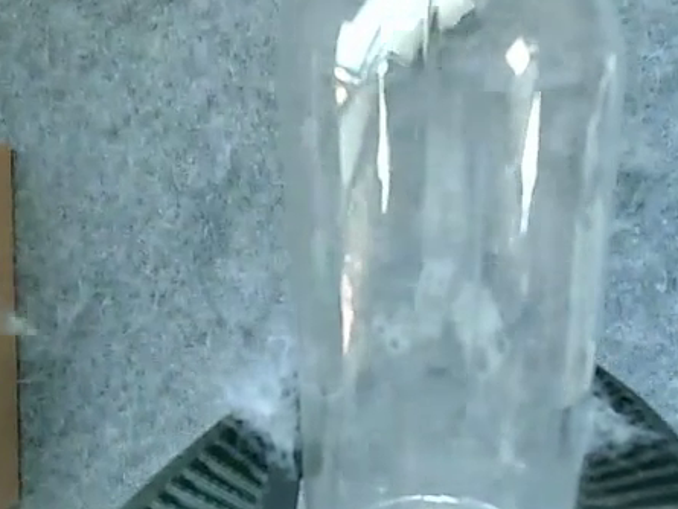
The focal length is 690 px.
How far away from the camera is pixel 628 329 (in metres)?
0.256

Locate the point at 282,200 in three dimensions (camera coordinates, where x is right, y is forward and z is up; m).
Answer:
(-0.023, 0.279, 0.022)

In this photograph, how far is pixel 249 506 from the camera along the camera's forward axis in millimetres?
96

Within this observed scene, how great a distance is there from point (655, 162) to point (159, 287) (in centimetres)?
20.1

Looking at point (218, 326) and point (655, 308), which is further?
point (218, 326)

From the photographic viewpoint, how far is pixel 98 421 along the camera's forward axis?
29.6cm

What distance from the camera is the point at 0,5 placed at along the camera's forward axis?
0.298m

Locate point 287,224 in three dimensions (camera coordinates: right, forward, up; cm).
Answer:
(-2.1, 27.9, 1.2)

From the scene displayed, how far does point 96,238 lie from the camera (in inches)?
11.57

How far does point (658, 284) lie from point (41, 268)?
0.250 metres

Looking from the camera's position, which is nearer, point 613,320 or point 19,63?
point 613,320

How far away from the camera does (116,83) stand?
0.290m

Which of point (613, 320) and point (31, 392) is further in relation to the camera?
point (31, 392)

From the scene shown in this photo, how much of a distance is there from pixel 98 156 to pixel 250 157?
0.214ft

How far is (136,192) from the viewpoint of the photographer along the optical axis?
0.290 meters

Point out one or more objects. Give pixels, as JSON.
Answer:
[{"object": "clear plastic bottle", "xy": [447, 273]}]

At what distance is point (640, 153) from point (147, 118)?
194 mm

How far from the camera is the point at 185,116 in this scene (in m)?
0.285
